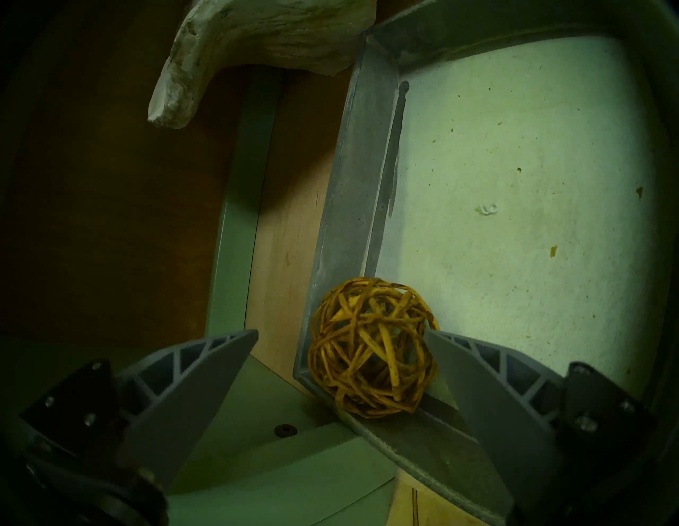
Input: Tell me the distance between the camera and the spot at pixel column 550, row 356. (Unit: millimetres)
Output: 111 millimetres.
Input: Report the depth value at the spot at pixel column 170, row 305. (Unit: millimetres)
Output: 326 millimetres.
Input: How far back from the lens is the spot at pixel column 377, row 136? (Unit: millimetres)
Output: 198 millimetres.
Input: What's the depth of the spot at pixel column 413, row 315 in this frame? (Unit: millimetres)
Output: 133 millimetres.
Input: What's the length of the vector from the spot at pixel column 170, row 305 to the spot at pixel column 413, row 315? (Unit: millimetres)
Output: 330 millimetres.
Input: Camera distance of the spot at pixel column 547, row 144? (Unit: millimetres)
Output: 121 millimetres.
